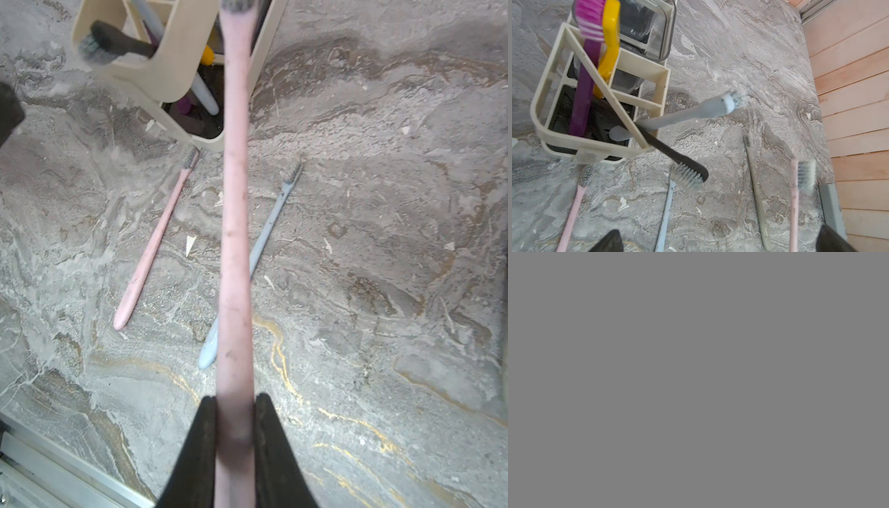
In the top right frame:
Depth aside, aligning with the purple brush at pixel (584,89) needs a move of 11 centimeters to the left and 3 centimeters up.
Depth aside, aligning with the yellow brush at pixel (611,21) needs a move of 4 centimeters to the left and 8 centimeters up.
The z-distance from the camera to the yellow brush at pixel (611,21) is 8 centimeters.
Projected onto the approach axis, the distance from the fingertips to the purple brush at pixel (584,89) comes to 10 centimeters.
